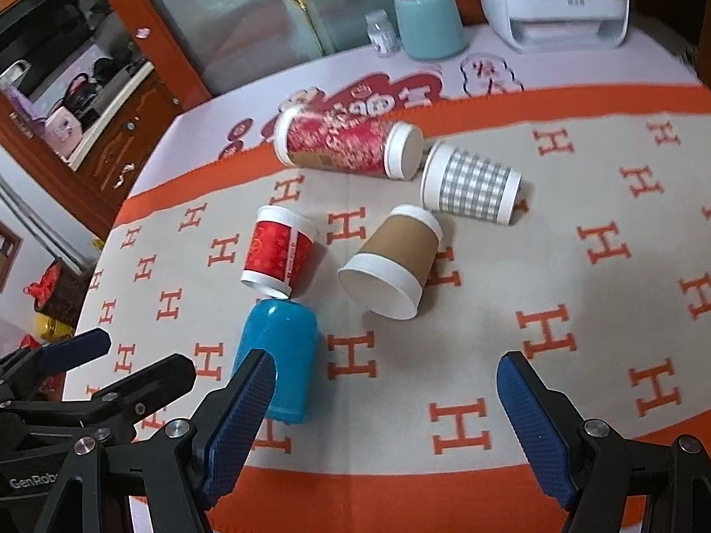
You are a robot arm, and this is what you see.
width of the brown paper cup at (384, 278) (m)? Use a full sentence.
The width of the brown paper cup at (384, 278) is 0.062 metres.
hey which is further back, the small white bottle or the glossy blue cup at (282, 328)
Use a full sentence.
Of the two, the small white bottle and the glossy blue cup at (282, 328), the farther is the small white bottle.
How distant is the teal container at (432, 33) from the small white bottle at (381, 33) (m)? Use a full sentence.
The segment joining the small white bottle at (381, 33) and the teal container at (432, 33) has a length of 0.116 metres.
